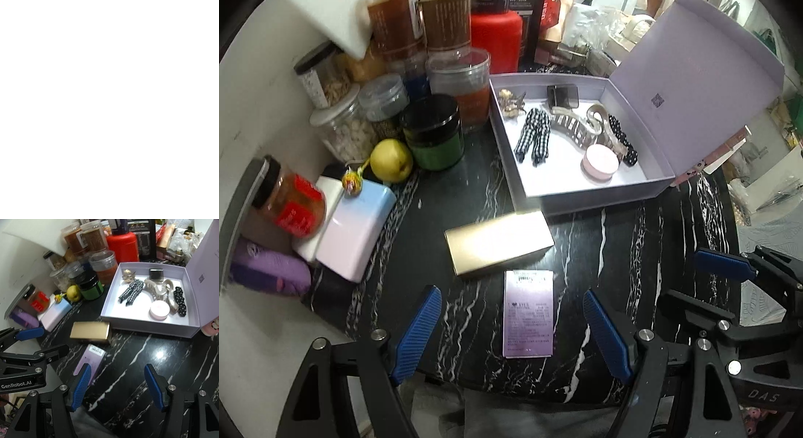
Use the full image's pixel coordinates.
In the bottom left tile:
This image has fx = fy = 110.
does the camera sit more than 6 inches from the gold box at column 90, row 332
yep
Depth to the open lilac box at column 149, row 328, please. Give it in inches.
9.0 inches
Pick the nearer of the spot at pixel column 175, row 288 and the spot at pixel column 168, row 373.
the spot at pixel column 168, row 373
The spot at pixel column 73, row 365 is less than 5 inches from camera, true?
nope
What's the distance from my viewpoint to the pink round tin at column 159, row 310 in inches?
9.6 inches
